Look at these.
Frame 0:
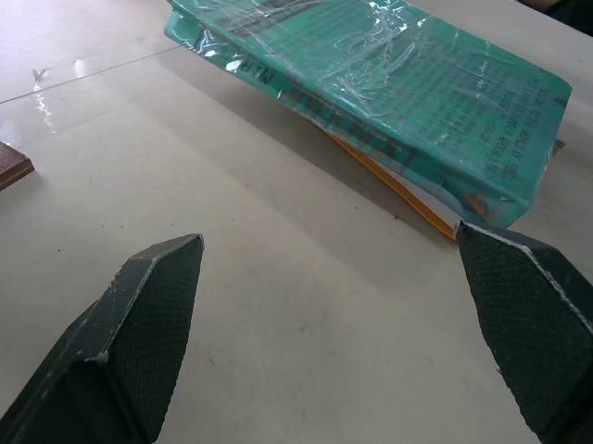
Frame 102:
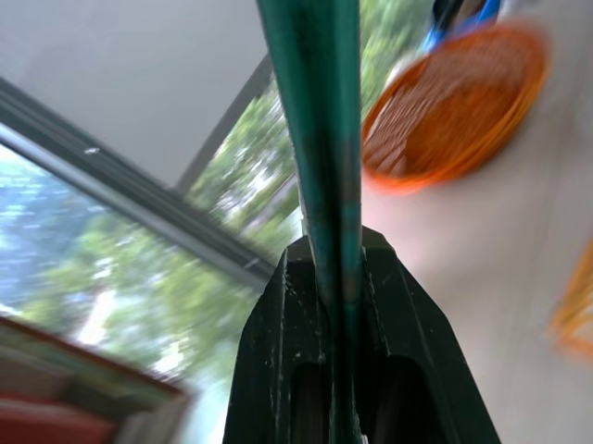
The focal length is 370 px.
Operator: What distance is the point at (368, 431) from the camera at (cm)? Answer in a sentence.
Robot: It's 6.7 cm away.
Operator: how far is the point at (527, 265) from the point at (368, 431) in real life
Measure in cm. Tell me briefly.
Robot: roughly 32.2 cm
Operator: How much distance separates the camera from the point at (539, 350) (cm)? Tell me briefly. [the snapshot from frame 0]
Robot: Close to 6.7 cm.
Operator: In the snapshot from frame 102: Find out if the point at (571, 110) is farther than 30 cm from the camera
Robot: Yes.
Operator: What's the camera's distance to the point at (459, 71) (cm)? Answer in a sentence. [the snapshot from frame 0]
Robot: It's 20.9 cm away.
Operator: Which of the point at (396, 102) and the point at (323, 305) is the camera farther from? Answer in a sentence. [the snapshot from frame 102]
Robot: The point at (396, 102), it's more distant.
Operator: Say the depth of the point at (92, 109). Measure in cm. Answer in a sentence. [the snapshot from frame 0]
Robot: The camera is 19.2 cm from the point at (92, 109).
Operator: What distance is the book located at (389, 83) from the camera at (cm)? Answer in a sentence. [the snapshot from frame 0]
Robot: The camera is 18.5 cm from the book located at (389, 83).
